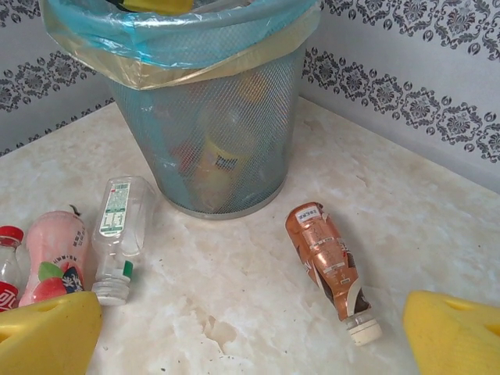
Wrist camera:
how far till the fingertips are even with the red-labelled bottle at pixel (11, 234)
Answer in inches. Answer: about 10.4 in
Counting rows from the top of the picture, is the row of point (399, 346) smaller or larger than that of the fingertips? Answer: larger
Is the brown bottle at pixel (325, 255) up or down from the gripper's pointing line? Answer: down
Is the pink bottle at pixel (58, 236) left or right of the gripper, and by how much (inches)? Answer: 9.0 in to the left
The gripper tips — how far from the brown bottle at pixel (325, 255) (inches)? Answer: about 10.6 in
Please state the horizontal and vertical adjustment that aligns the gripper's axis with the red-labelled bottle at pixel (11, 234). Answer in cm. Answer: 31.1 cm to the left / 15.2 cm down
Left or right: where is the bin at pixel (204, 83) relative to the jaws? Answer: left
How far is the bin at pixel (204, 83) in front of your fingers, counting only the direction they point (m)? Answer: about 0.211 m
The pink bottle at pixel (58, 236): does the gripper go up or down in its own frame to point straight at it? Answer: down
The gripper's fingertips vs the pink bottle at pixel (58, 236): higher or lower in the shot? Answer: lower
